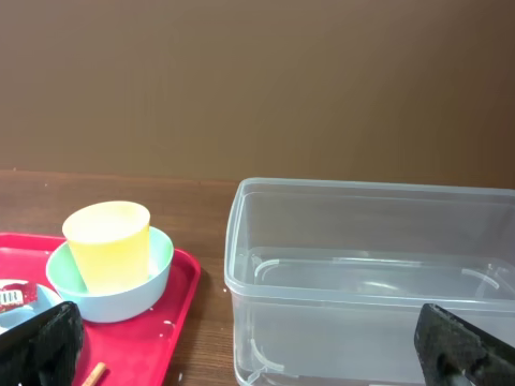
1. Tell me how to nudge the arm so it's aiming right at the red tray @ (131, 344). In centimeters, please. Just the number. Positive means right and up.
(-10.3, -17.5)
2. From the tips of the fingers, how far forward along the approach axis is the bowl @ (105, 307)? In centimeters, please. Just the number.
15.9
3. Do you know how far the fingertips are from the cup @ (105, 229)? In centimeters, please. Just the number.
24.8
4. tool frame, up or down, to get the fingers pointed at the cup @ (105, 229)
down
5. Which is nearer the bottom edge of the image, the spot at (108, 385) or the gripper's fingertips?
the spot at (108, 385)
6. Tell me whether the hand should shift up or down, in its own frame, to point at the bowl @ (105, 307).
down
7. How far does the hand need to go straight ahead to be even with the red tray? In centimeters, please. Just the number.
14.6
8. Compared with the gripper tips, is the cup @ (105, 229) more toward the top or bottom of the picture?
top
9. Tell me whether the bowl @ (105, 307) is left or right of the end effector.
left
